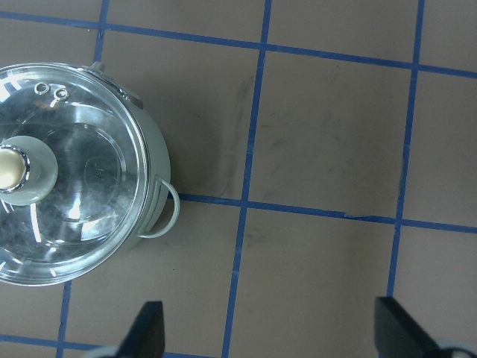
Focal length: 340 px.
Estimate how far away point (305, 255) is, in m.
0.516
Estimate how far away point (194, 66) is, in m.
0.510
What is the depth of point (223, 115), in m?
0.512
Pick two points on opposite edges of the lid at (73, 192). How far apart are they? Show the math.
Actual span ~ 22.7 cm
Endpoints: (73, 68), (73, 277)
Span in pixels = 277 - 68 = 209 px
